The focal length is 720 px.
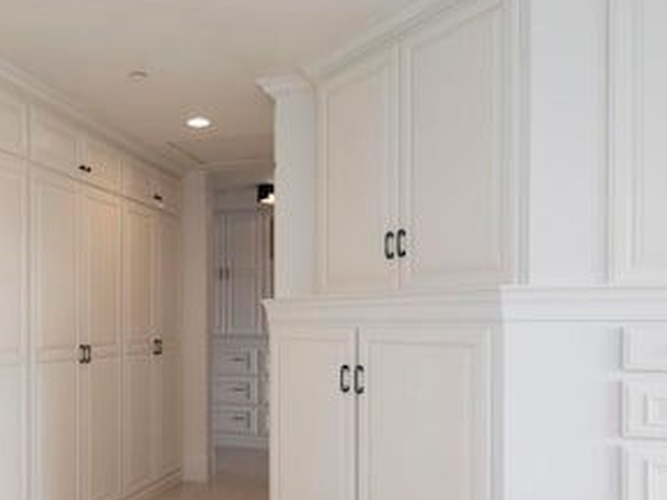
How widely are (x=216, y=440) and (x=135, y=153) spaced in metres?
3.40

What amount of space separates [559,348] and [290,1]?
150 centimetres

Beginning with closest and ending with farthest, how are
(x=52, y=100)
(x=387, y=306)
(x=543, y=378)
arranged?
(x=543, y=378), (x=387, y=306), (x=52, y=100)

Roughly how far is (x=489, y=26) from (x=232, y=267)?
4854 millimetres

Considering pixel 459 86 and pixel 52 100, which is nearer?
pixel 459 86

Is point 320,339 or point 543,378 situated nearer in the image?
point 543,378

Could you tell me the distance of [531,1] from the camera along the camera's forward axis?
239 centimetres

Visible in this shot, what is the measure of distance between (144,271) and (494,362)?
3.01 metres

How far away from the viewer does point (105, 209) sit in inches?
166

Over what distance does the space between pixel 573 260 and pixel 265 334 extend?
15.7ft

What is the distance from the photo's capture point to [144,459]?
461cm

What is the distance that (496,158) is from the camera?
2.45m

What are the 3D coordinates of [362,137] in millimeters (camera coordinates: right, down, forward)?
(91, -434, 3013)

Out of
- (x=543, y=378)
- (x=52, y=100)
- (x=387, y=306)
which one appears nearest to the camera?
(x=543, y=378)

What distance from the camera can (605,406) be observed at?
2191 millimetres

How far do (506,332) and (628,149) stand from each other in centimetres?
61

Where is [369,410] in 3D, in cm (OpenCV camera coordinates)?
(12, 60, 270)

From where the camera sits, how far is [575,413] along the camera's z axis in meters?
2.20

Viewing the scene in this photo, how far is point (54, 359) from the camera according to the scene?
355 cm

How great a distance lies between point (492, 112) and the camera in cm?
248

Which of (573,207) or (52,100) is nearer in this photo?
(573,207)

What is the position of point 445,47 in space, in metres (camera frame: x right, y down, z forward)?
(0.35, -0.67, 2.67)

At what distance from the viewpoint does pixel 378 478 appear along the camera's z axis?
2649 mm
